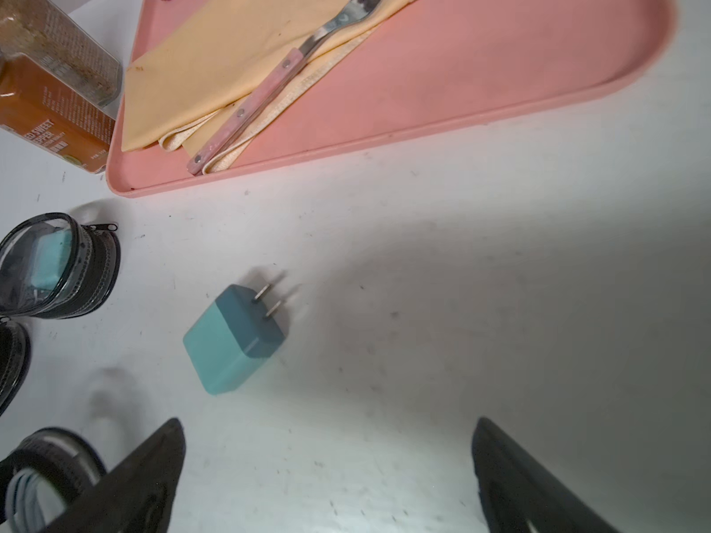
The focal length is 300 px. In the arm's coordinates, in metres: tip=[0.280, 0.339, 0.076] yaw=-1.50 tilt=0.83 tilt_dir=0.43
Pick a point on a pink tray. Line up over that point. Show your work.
Pink tray: pixel (462, 63)
Where the gripper would land: (375, 406)
Gap right in the picture ≈ 0.061 m
Gap up in the picture ≈ 0.181 m
Picture right, in the arm's axes = (cos(yaw), sin(yaw)) = (cos(-1.50), sin(-1.50)) = (0.071, -0.997)
Picture up, in the arm's axes = (-sin(yaw), cos(yaw)) = (0.997, 0.071)
Move = gap right × picture right + gap up × picture up = 0.061 × (0.071, -0.997) + 0.181 × (0.997, 0.071) = (0.185, -0.048) m
New position = tip + move = (0.280, 0.339) + (0.185, -0.048) = (0.465, 0.291) m
Distance to move = √(0.185² + (-0.048)²) = 0.191 m
Lined up already (within 0.02 m)? 0.191 ≥ 0.02, so no
